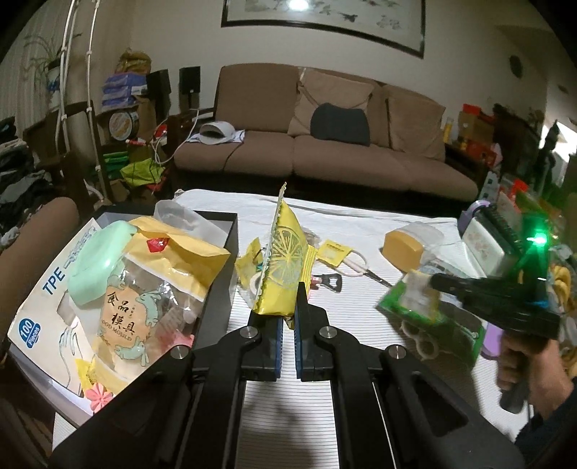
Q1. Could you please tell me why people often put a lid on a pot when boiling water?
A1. A lid keeps the heat in, so the water boils sooner.

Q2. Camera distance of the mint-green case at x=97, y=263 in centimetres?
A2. 18 centimetres

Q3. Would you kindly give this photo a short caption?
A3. Gripper sorting household items in a living room

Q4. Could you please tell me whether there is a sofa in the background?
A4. Yes, there is a sofa against the back wall.

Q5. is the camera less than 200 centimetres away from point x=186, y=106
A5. yes

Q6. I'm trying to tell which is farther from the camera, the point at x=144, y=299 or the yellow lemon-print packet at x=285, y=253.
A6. the point at x=144, y=299

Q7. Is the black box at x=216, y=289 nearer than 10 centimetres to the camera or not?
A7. no

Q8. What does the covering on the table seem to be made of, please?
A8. Fabric

